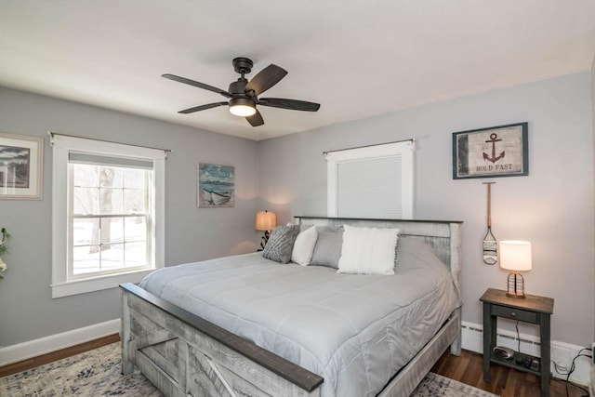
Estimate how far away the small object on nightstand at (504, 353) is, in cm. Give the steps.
Opposite edges: (492, 351), (514, 354)
True size ≈ 18.1 cm
Size in pixels = √((514 − 492)² + (354 − 351)²) = 22 px
Focal length ≈ 300 px
Depth = focal length × true size ÷ size in pixels = 300 × 18.1 ÷ 22 = 246.8 cm
